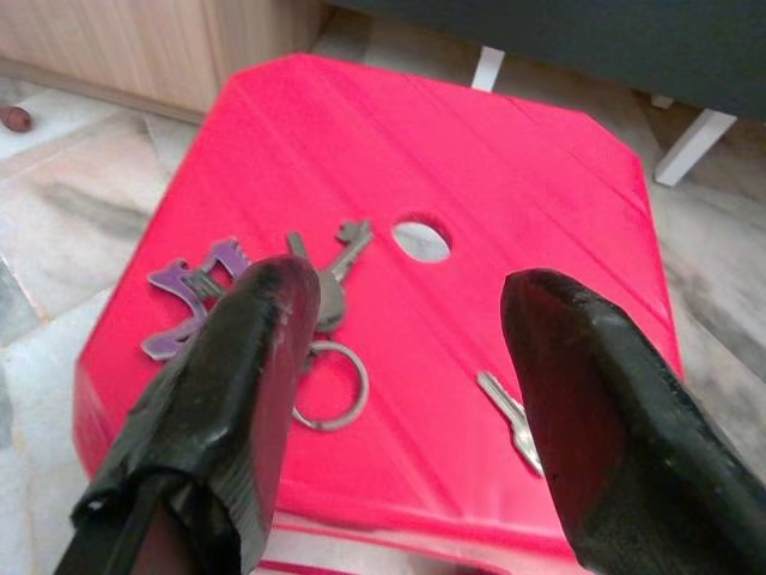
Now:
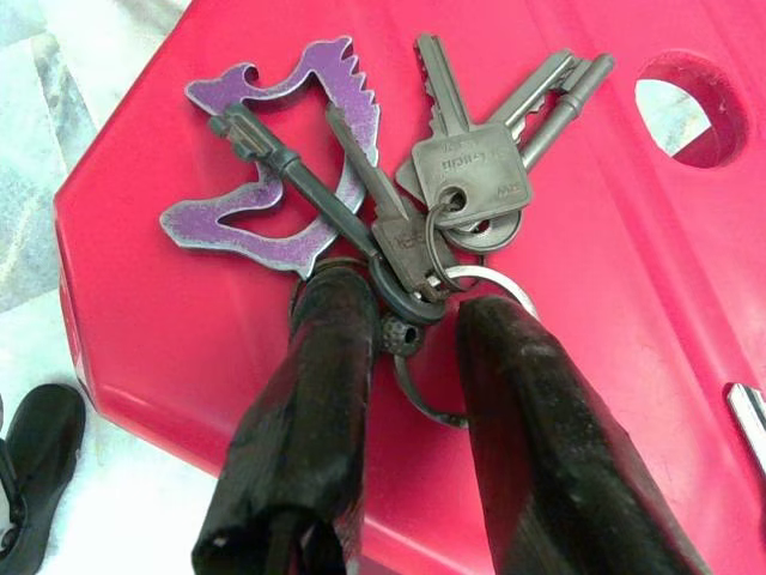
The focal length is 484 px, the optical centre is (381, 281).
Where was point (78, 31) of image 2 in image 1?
[40, 242]
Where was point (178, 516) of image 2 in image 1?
out of view
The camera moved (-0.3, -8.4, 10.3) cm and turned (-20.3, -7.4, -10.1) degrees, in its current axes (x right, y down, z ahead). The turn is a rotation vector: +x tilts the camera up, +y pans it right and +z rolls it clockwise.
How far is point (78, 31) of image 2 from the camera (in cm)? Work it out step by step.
Match in image 1: (40, 242)
Lens distortion: small
Without the rotation = (40, 242) rotated by (20.3, 7.4, 10.1) degrees = (121, 9)
Shift in x = 121 - 78 = 43 px
Pixels from centre = 121 - 381 = -260 px
Depth = (focal length * move right - pixels from centre * move ahead) / shift = (484 * (-0.3) - (-260) * 10.3) / 43 = (-145.2 - (-2678)) / 43 = 2532.8 / 43 = 58.9 cm
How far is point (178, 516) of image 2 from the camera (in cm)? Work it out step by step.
Match in image 1: out of view, so can't triangulate
Depth ≈ 48.3 cm
